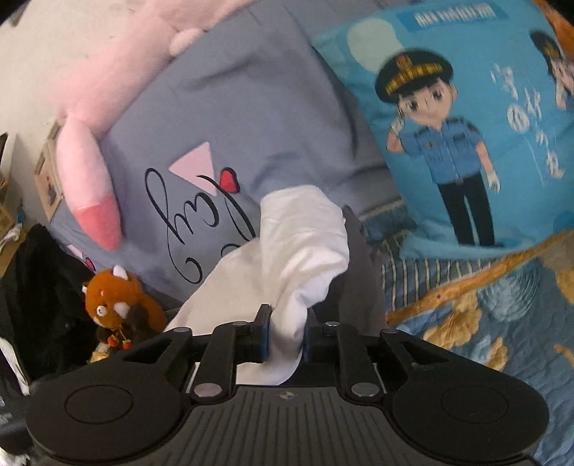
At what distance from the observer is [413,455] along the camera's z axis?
33 mm

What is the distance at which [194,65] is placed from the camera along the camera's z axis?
355 millimetres

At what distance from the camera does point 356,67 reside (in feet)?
0.91

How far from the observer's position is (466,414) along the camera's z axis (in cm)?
3.9

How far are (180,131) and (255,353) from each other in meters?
0.45

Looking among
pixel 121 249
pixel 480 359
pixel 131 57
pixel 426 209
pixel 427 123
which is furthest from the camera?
pixel 121 249

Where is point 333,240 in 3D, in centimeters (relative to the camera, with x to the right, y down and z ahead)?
(2.4, -0.5, 14.3)

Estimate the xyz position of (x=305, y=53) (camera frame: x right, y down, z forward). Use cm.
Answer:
(2.4, -28.7, 31.3)

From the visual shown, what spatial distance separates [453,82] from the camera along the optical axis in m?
0.21

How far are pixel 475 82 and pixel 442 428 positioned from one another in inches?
12.96

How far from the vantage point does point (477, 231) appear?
9.68 inches

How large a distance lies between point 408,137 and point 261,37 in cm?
26.9

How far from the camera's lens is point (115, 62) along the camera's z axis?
360 mm

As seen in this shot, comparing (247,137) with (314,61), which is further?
(247,137)

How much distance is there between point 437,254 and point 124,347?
23.32 inches

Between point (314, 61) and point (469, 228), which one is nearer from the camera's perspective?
point (469, 228)

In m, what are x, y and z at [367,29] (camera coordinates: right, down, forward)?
(0.102, -0.287, 0.248)

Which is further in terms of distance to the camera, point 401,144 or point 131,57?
point 131,57

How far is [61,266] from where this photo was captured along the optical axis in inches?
24.14

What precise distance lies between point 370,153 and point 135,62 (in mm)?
486

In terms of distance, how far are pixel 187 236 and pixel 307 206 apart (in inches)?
15.67

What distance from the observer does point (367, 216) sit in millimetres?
400

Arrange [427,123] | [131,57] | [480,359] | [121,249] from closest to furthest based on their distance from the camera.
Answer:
[480,359], [427,123], [131,57], [121,249]
